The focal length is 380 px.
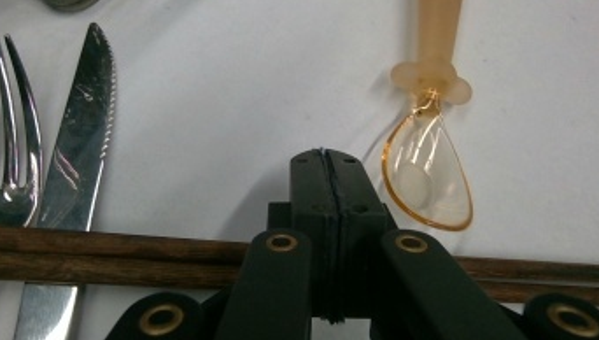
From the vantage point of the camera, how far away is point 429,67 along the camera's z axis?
125mm

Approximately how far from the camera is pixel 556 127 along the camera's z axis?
134 mm

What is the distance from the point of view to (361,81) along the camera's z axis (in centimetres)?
13.4

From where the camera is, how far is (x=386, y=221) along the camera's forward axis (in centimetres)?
7.6

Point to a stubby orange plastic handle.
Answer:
(442, 27)

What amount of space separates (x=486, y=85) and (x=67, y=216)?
5.64 inches

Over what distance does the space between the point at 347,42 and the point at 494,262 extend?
89 mm

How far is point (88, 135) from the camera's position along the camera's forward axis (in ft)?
0.373

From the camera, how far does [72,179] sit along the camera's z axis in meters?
0.108

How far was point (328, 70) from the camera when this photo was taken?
134 millimetres

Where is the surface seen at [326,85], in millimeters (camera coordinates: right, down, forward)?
(9, -30, 132)

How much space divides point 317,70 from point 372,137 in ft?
0.101

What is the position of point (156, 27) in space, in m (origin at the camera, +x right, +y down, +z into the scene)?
(-0.052, -0.052, 0.134)

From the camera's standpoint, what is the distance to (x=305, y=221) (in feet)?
0.249
